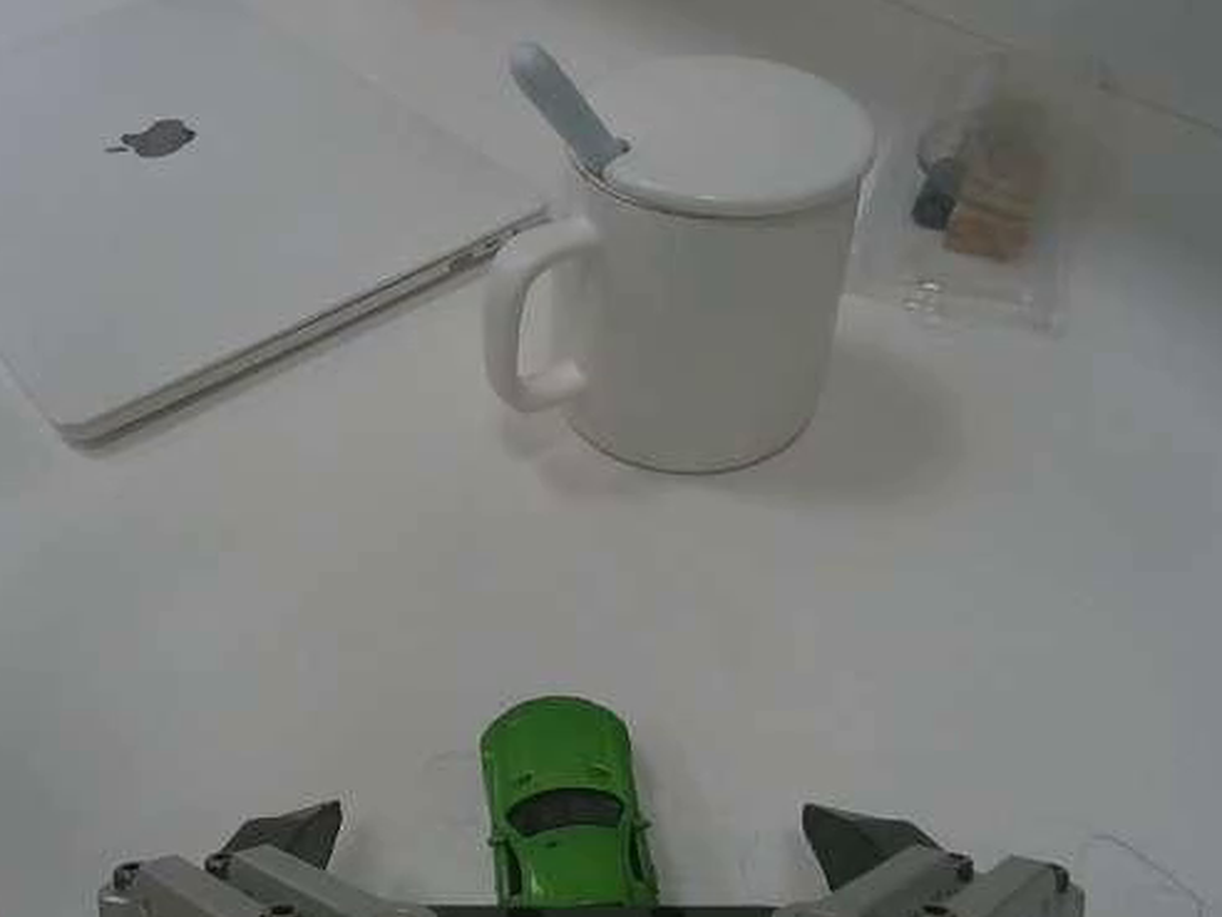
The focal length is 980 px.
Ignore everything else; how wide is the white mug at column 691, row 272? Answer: 3.9 inches
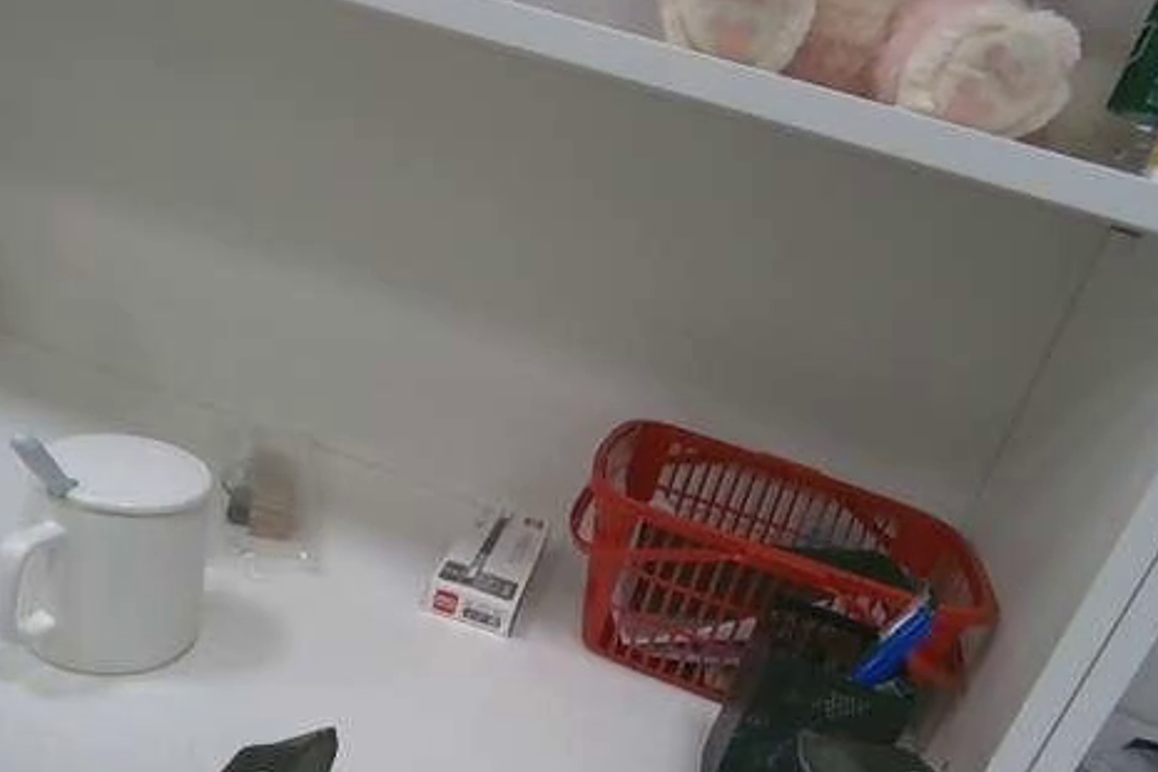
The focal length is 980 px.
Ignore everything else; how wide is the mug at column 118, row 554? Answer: 3.8 inches
